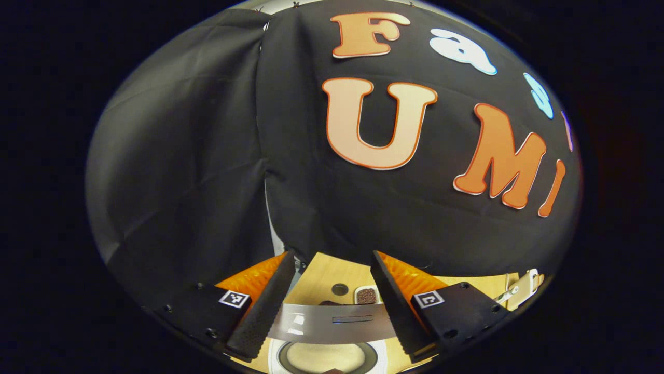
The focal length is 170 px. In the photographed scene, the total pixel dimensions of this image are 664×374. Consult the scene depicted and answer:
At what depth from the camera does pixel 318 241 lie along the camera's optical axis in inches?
31.54

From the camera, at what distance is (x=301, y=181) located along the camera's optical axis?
68.6 centimetres

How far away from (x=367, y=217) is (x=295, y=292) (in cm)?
39.1

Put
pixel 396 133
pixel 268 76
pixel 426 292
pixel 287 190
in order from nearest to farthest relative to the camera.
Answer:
pixel 426 292
pixel 396 133
pixel 268 76
pixel 287 190

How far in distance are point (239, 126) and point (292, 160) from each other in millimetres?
267

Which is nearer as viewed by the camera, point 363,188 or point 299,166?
point 363,188

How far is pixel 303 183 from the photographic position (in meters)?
0.686

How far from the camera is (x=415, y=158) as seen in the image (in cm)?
41.3

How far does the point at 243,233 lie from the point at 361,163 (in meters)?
0.603

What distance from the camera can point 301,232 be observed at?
851 millimetres

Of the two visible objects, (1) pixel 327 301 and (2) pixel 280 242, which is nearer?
(1) pixel 327 301

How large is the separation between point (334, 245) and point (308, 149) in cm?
49.0

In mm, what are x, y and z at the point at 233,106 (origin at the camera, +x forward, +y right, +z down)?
(441, -349, -339)

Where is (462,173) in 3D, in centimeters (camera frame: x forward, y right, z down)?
(36.0, 36.9, -5.4)

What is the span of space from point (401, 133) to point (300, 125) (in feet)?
1.150

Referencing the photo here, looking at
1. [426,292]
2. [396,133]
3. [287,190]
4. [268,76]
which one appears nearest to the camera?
[426,292]

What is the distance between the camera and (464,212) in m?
0.395

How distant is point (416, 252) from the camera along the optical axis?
0.529 metres

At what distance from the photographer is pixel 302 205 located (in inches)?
29.85

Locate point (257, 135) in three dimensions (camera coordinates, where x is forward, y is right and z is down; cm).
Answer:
(61.1, -31.4, -26.1)

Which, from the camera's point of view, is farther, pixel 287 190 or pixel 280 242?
pixel 280 242

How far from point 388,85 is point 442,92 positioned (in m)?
0.154

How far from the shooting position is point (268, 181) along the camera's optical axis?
2.388ft
